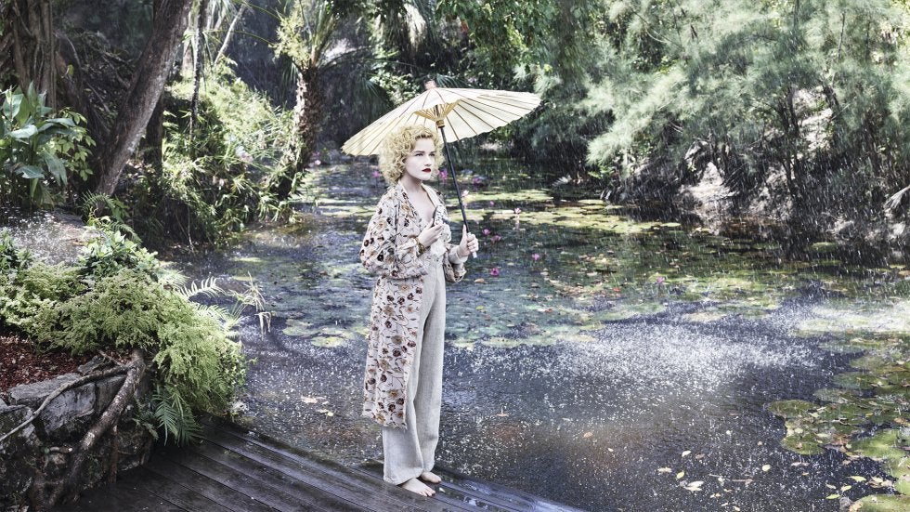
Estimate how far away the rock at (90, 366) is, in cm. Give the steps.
Edge pixels: (80, 373), (104, 358)
Physical size ≈ 12.5 cm
Apparent size = √((104 − 80)² + (373 − 358)²) = 28 px
Focal length ≈ 870 px
Depth = focal length × physical size / apparent size = 870 × 12.5 / 28 = 388.4 cm
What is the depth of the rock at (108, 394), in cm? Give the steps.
Edge pixels: (126, 374), (99, 414)
Physical size ≈ 20.2 cm
Apparent size = √((126 − 99)² + (414 − 374)²) = 48 px
Depth = focal length × physical size / apparent size = 870 × 20.2 / 48 = 366.1 cm
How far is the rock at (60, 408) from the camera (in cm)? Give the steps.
Edge pixels: (0, 415), (106, 405)
Physical size ≈ 43.2 cm
Apparent size = √((106 − 0)² + (415 − 405)²) = 106 px
Depth = focal length × physical size / apparent size = 870 × 43.2 / 106 = 354.6 cm
